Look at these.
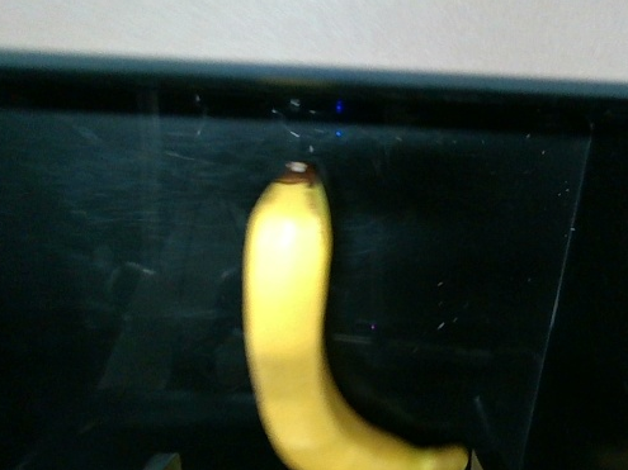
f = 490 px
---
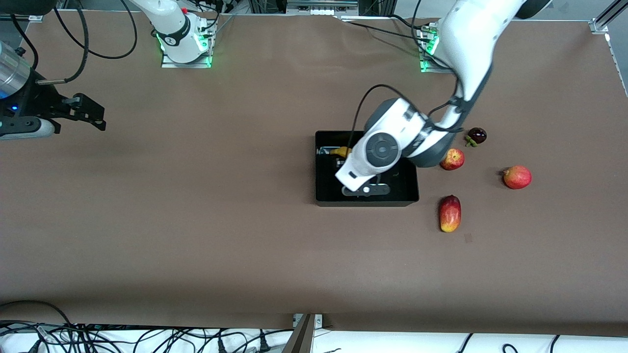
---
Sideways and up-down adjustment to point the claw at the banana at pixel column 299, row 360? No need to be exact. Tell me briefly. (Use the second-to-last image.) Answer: Approximately 0.02 metres left and 0.02 metres up.
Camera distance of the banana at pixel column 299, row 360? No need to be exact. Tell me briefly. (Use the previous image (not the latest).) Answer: It's roughly 0.22 metres from the lens.
